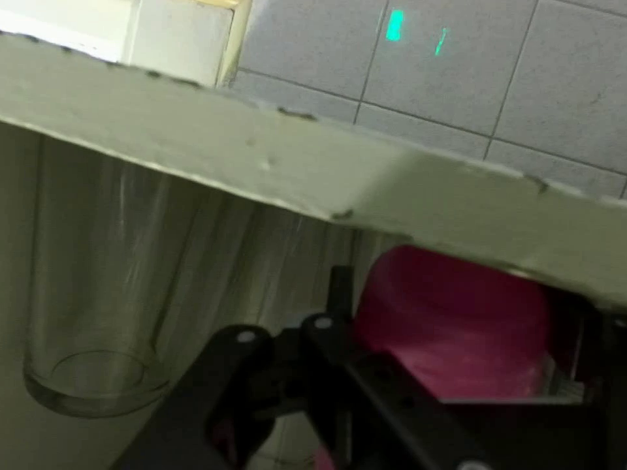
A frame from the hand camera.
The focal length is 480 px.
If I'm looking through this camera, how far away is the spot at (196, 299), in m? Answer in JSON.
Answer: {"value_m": 0.245}
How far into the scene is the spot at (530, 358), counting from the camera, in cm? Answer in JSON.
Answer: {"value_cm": 14.2}
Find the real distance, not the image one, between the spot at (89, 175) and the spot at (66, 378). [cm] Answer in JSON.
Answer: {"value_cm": 9.8}
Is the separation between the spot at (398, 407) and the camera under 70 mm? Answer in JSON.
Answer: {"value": false}
